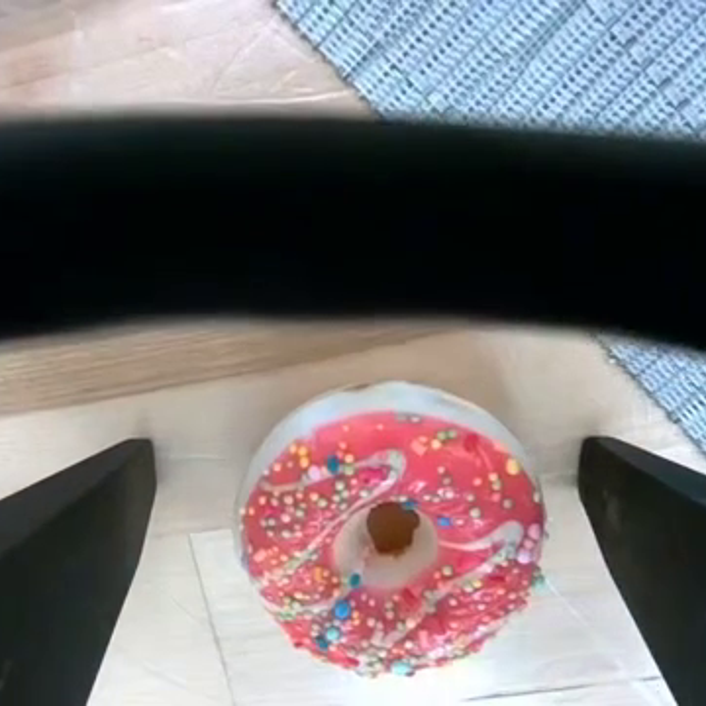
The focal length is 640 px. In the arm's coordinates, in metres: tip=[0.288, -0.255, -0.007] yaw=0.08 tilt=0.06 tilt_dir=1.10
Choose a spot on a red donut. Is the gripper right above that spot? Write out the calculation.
Red donut: at (391, 530)
Spot straight below the gripper: (375, 469)
Error right in the picture ≈ 0.002 m
Error up in the picture ≈ -0.009 m
Picture right, in the arm's axes = (cos(yaw), sin(yaw)) = (cos(0.08), sin(0.08)) = (0.997, 0.080)
Picture up, in the arm's axes = (-sin(yaw), cos(yaw)) = (-0.080, 0.997)
Move = error right × picture right + error up × picture up = 0.002 × (0.997, 0.080) + (-0.009) × (-0.080, 0.997) = (0.003, -0.009) m
Target = tip + move = (0.288, -0.255) + (0.003, -0.009) = (0.291, -0.264) m
Length of the move = √(0.003² + (-0.009)²) = 0.009 m
Lined up (within 0.02 m)? 0.009 < 0.02, so yes
